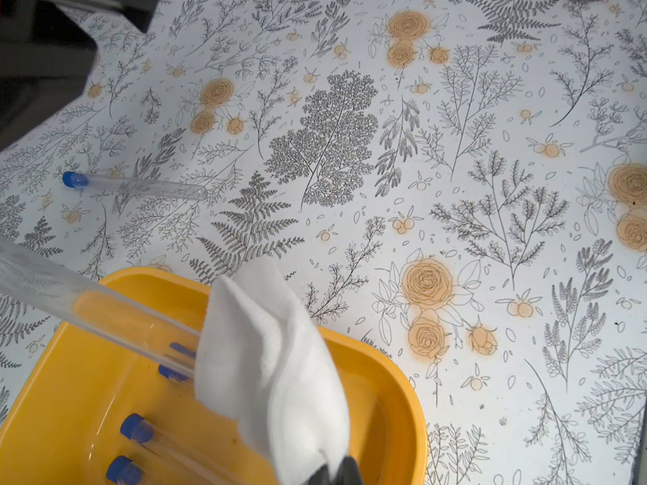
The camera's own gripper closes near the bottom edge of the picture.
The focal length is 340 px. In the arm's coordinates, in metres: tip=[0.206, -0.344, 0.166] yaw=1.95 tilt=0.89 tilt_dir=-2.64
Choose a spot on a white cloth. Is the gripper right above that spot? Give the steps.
White cloth: pixel (266, 375)
Going straight down, the gripper lands at: (364, 452)
Gap right in the image ≈ -0.015 m
Gap up in the image ≈ 0.023 m
Image right, in the arm's axes = (cos(yaw), sin(yaw)) = (cos(1.95), sin(1.95)) = (-0.370, 0.929)
Image up, in the arm's axes = (-sin(yaw), cos(yaw)) = (-0.929, -0.370)
Move = gap right × image right + gap up × image up = -0.015 × (-0.370, 0.929) + 0.023 × (-0.929, -0.370) = (-0.016, -0.022) m
New position = tip + move = (0.206, -0.344) + (-0.016, -0.022) = (0.190, -0.366) m
Distance to move = √((-0.016)² + (-0.022)²) = 0.027 m
Lined up (within 0.02 m)? 0.027 ≥ 0.02, so no
